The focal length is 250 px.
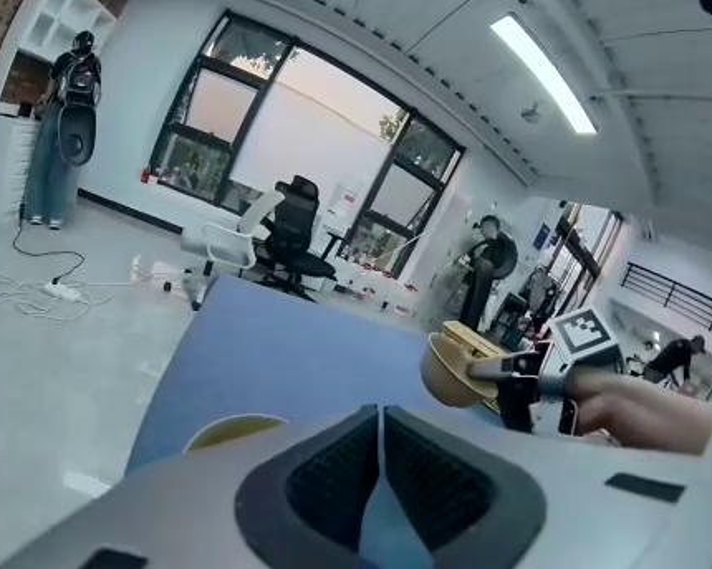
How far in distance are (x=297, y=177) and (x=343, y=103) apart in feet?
4.550

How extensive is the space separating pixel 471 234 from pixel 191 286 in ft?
9.742

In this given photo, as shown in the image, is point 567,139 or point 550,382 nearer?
point 550,382

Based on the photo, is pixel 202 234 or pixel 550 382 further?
pixel 202 234

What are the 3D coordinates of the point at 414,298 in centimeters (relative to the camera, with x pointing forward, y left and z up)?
(310.5, -74.3, -18.1)

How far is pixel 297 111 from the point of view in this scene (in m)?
2.570

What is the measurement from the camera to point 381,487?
0.223 m

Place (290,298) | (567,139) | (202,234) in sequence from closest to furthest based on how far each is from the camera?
(290,298) < (202,234) < (567,139)

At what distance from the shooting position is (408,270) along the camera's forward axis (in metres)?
3.476

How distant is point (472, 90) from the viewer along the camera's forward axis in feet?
7.322

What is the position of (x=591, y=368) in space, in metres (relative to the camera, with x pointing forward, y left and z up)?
(0.196, -0.252, -0.092)

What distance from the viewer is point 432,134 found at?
3.029 meters

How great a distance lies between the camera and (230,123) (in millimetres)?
2439

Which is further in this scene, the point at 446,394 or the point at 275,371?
the point at 275,371

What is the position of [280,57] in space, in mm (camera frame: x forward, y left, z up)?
(2238, 914, 2610)

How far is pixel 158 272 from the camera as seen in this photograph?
5.627 feet

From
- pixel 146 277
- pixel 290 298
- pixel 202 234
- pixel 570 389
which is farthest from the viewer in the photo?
pixel 146 277

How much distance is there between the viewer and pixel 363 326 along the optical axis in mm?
604

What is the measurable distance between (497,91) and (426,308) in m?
2.702

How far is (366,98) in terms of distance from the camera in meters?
2.679

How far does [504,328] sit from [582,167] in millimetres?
2810

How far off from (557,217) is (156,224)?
593.8 centimetres

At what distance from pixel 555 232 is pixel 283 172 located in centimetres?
456.0
